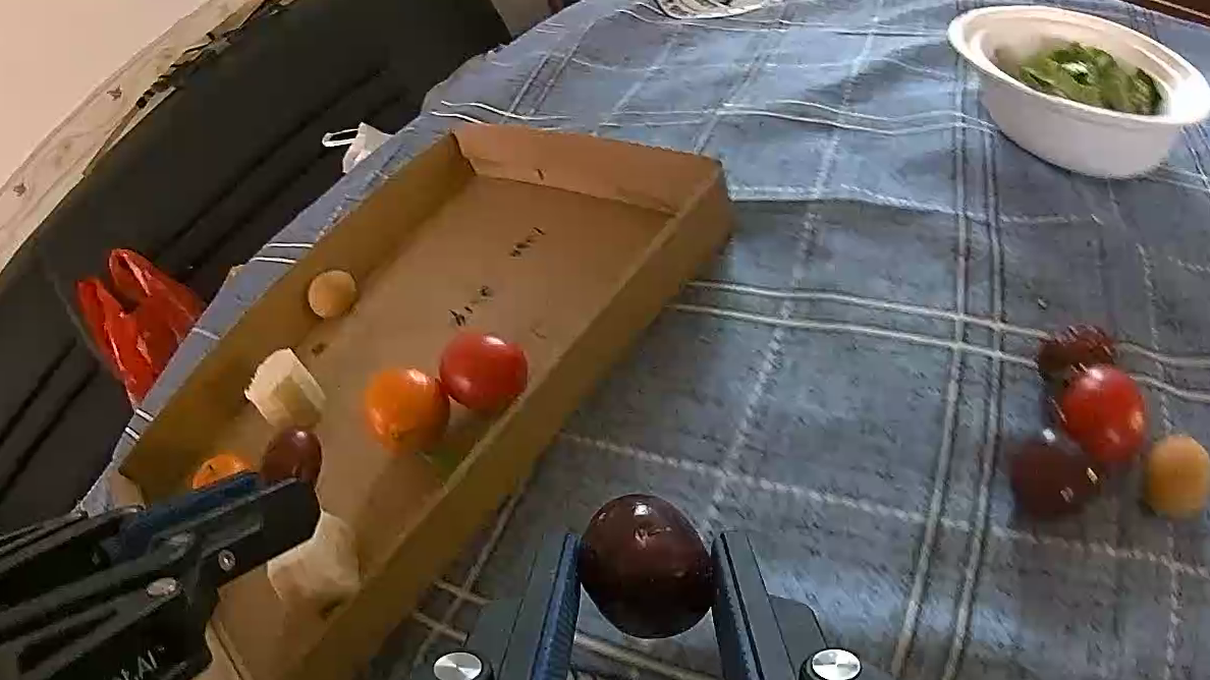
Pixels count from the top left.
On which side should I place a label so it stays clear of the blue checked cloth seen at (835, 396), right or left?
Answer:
left
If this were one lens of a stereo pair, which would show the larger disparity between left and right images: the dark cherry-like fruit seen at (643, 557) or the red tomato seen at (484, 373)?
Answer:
the dark cherry-like fruit
